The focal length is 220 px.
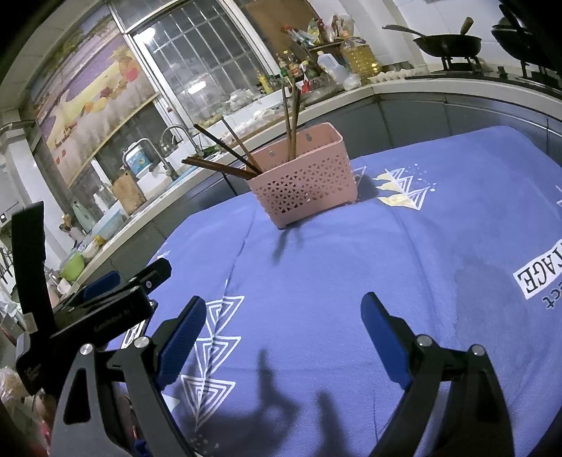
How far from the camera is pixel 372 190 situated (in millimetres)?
342

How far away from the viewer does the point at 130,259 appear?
86.7 cm

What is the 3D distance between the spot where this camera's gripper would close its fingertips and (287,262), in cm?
18.0

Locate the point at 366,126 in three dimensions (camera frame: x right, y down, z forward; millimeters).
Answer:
(370, -510, 815)

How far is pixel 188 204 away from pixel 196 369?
729 millimetres

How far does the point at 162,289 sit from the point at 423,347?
1.624 ft

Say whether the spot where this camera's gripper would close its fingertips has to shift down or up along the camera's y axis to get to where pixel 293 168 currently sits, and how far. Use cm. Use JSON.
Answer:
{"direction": "up", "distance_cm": 14.4}

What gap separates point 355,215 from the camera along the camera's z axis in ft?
1.029

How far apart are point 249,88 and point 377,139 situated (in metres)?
0.905

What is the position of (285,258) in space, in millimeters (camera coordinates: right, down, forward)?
(4, 26, 316)

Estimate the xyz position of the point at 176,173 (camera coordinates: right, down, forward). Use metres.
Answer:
(-0.619, -0.392, 1.102)

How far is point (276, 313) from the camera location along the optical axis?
0.252 m

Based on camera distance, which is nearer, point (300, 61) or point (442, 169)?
point (442, 169)

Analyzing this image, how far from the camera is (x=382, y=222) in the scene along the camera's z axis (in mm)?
275

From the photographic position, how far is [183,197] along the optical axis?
810 millimetres

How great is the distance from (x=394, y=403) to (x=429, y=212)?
0.235 metres

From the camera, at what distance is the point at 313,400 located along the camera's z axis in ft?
0.513

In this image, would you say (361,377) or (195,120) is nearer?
(361,377)

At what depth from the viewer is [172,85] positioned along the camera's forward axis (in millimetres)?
1081

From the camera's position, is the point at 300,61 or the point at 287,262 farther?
the point at 300,61

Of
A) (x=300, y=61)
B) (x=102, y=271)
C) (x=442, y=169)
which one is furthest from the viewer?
(x=300, y=61)

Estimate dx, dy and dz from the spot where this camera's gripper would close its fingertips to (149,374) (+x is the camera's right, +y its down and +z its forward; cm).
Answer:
(-4.8, 1.0, -7.5)

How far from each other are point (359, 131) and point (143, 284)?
0.963 metres

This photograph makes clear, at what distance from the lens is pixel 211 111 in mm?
1254

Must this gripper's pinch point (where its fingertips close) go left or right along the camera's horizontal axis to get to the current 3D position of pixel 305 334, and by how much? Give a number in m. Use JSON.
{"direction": "right", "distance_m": 0.023}

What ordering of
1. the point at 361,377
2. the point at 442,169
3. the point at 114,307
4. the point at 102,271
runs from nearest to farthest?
the point at 114,307
the point at 361,377
the point at 442,169
the point at 102,271

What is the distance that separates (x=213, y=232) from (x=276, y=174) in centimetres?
25.9
